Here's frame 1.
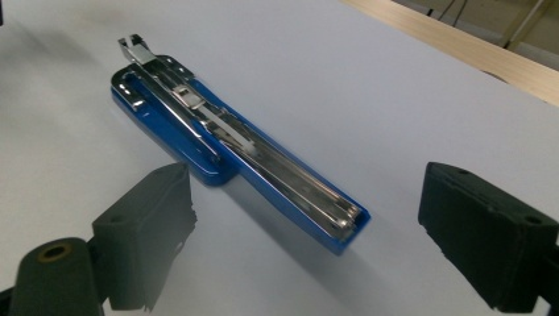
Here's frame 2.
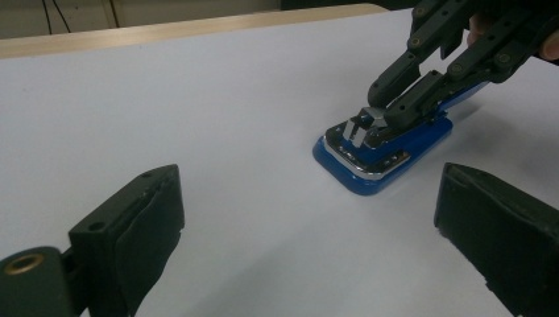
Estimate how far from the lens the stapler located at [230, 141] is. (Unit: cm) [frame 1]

16.4 cm

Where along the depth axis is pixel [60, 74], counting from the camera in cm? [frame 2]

25.0 cm

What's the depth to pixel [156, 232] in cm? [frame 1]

7.1 cm

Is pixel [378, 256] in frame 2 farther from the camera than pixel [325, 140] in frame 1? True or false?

False

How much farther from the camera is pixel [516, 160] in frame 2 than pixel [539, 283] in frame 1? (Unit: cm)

18.2 cm

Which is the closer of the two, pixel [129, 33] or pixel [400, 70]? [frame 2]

Pixel [400, 70]

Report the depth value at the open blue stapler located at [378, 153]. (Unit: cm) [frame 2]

20.0 cm

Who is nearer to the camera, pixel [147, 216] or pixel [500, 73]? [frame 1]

Pixel [147, 216]

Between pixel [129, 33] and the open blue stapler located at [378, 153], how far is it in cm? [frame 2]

34.9 cm

